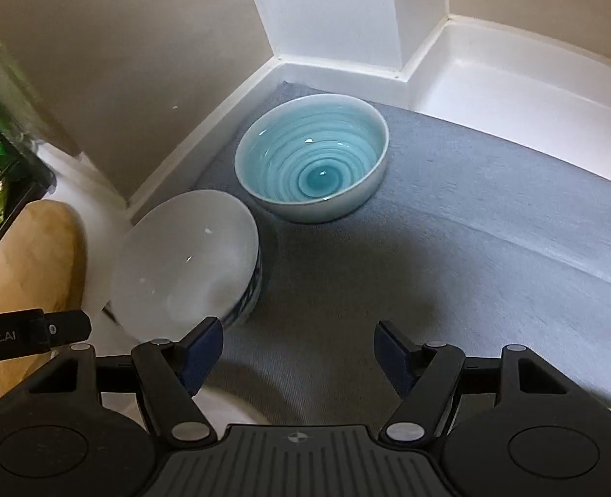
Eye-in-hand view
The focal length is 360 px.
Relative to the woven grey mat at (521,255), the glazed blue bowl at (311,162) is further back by 86 mm.
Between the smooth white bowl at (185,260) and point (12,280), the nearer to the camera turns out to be the smooth white bowl at (185,260).
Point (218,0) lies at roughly 275 mm from the camera.
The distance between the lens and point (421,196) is 280 mm.
